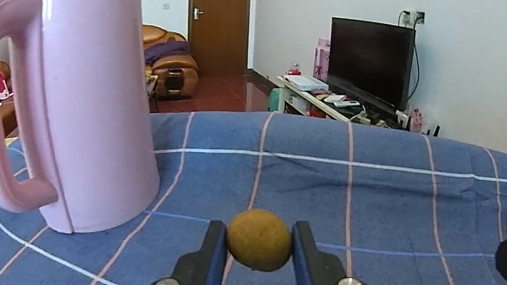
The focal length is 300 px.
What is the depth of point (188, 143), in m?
0.32
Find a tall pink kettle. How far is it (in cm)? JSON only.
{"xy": [71, 123], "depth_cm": 19.0}
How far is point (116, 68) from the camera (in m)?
0.20
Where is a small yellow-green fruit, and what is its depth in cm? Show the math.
Location: (259, 239)
Edge pixels: (226, 240), (292, 240)
Apparent size = 292 - 226 = 66 px
Real size ≈ 2.5 cm
Distance = focal length · real size / apparent size = 300 · 2.5 / 66 = 11.4 cm
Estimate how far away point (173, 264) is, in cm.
20.5
